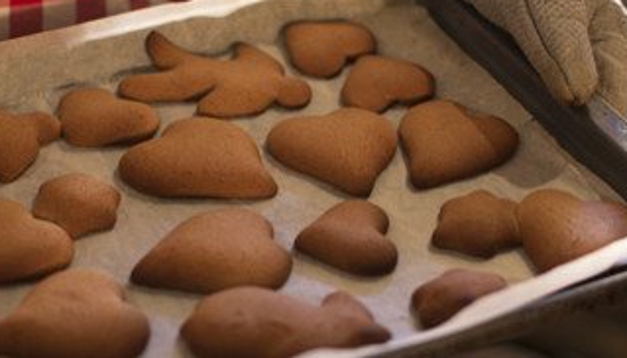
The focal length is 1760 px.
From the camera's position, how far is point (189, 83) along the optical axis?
1.07m

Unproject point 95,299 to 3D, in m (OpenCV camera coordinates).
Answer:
(-0.11, 0.06, 0.88)

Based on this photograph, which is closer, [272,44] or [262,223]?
[262,223]

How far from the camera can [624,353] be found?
1703 millimetres

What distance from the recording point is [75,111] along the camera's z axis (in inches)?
40.9

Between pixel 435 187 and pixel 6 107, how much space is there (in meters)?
0.26

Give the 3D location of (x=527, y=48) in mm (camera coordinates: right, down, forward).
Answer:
(124, -76, 1020)

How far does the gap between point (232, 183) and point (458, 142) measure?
0.44 feet

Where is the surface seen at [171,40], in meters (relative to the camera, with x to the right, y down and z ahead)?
(-0.09, -0.09, 1.11)

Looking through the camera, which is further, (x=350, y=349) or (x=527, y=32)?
(x=527, y=32)

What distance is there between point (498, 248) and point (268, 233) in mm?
124

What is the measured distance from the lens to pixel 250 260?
0.91m

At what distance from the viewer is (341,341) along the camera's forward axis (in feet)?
2.79

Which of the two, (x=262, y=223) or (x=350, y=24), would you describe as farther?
(x=350, y=24)

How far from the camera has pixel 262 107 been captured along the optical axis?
3.48ft

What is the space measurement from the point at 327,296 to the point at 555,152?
0.19 m

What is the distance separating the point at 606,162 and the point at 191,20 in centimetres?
29

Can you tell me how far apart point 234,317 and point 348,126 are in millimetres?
211

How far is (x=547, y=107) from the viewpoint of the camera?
40.4 inches

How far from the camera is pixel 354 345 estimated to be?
85 centimetres

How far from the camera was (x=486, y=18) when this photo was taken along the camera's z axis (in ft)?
3.53
